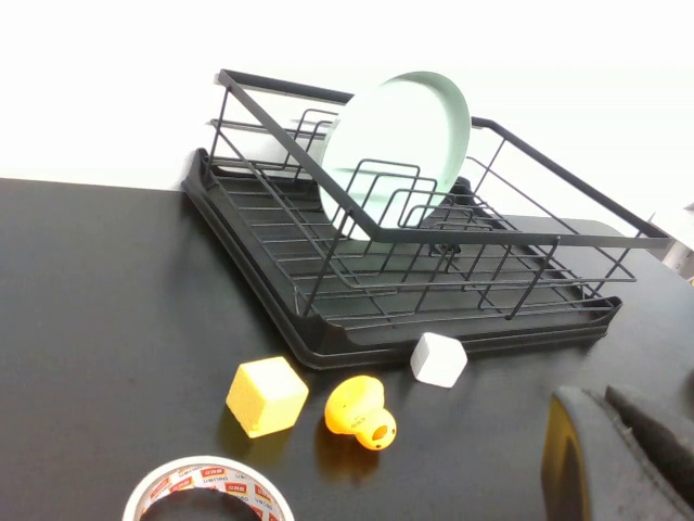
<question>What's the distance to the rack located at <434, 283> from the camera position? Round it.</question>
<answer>Roughly 65 centimeters.</answer>
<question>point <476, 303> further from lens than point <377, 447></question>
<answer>Yep.</answer>
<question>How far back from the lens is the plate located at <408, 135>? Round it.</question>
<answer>Roughly 75 centimeters.</answer>
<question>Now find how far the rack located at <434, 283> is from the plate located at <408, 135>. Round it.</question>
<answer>Roughly 20 centimeters.</answer>
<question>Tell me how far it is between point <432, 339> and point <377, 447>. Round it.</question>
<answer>Roughly 13 centimeters.</answer>
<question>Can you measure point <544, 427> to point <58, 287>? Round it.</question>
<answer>Roughly 41 centimeters.</answer>
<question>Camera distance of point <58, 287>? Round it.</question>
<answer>Roughly 50 centimeters.</answer>
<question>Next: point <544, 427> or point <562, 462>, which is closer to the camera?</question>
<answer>Point <562, 462>.</answer>
